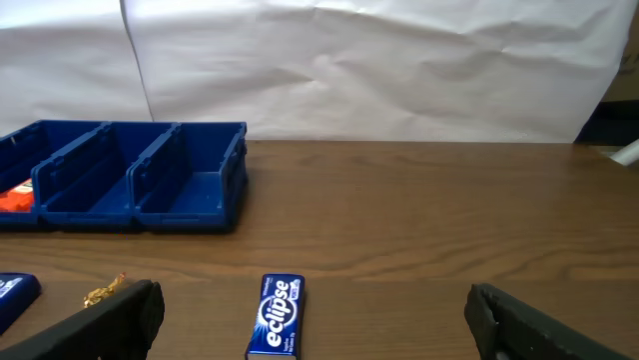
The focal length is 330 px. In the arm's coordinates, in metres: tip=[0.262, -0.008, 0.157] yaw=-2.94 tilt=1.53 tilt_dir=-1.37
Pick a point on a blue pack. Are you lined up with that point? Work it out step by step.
Blue pack: at (274, 344)
Going straight down, the gripper lands: below the image
Error right in the image ≈ -0.032 m
Error up in the image ≈ 0.073 m
Image right, in the arm's axes = (cos(yaw), sin(yaw)) = (cos(-2.94), sin(-2.94)) = (-0.980, -0.200)
Image up, in the arm's axes = (-sin(yaw), cos(yaw)) = (0.200, -0.980)
Move = error right × image right + error up × image up = -0.032 × (-0.980, -0.200) + 0.073 × (0.200, -0.980) = (0.046, -0.065) m
Target = tip + move = (0.262, -0.008) + (0.046, -0.065) = (0.308, -0.073) m
Distance to move = √(0.046² + (-0.065)²) = 0.080 m
Lined up (within 0.02 m)? 0.080 ≥ 0.02, so no
